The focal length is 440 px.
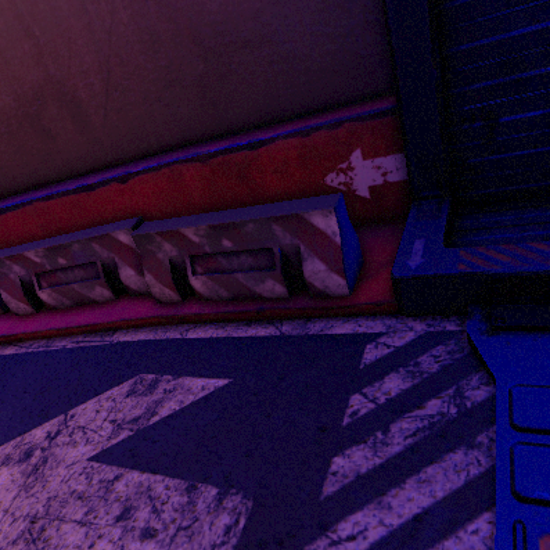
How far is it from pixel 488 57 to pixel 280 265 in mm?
2658

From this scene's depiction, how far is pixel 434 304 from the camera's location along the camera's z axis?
3.85m

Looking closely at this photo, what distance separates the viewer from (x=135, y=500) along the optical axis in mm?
3188

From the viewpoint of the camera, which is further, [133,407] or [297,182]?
[297,182]

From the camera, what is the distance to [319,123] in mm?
5082

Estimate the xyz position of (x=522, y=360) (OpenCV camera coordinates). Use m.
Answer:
(1.75, 0.61, 3.10)

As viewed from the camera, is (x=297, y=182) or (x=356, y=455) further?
(x=297, y=182)

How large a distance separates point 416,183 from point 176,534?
4.00 meters

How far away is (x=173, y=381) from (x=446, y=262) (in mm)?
2742

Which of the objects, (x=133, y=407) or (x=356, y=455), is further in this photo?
(x=133, y=407)

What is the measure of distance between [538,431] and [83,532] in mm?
3161

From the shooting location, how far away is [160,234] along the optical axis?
497 cm

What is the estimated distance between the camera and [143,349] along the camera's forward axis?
4.92 m

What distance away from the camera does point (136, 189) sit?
6238 mm

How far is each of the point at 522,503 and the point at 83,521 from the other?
296 cm

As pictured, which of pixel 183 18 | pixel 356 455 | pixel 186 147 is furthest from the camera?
pixel 186 147

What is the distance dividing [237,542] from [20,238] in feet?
21.0

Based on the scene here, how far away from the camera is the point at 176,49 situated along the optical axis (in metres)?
5.65

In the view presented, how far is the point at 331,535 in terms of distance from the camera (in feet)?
8.35

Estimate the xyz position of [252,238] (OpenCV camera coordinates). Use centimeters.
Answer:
(-23, -35, 454)

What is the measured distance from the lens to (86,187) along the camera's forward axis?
6415 mm

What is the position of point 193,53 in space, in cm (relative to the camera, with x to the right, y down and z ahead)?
(-100, -267, 561)

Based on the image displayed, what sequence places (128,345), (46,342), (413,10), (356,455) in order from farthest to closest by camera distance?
(46,342) > (128,345) > (413,10) > (356,455)
